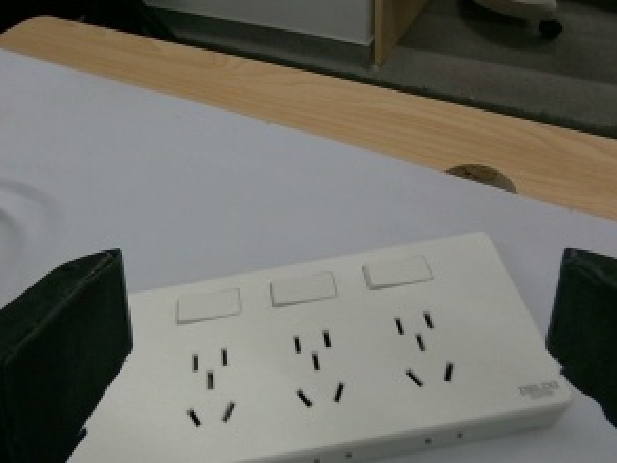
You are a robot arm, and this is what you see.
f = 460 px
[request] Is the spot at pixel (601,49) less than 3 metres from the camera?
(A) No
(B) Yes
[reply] B
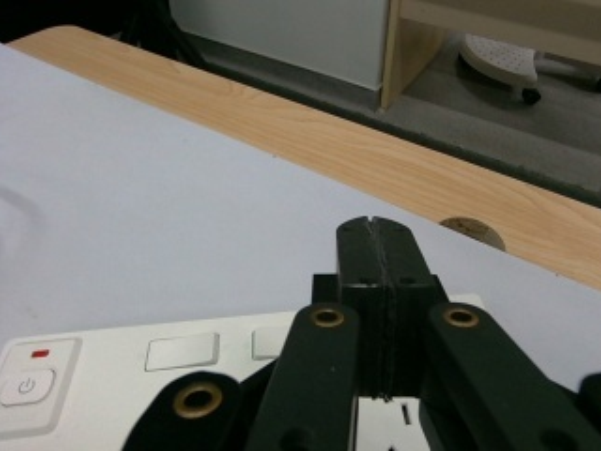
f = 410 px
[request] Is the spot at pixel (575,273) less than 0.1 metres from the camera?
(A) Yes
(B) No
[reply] B
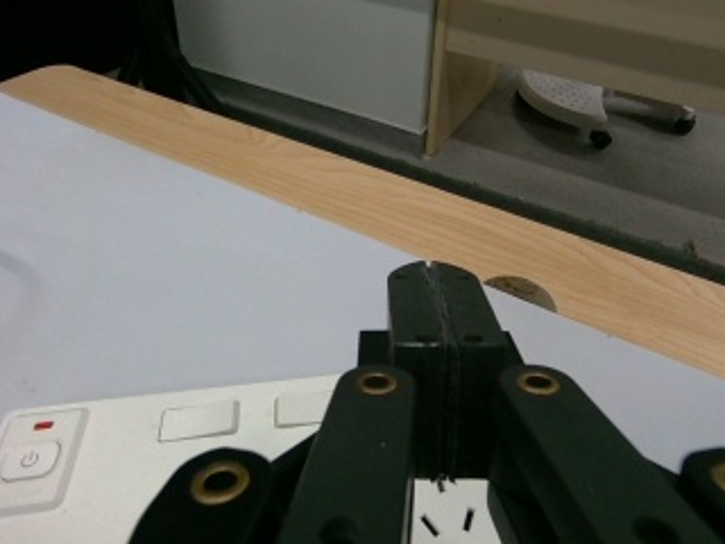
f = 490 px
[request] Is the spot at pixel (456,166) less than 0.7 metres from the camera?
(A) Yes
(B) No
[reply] B
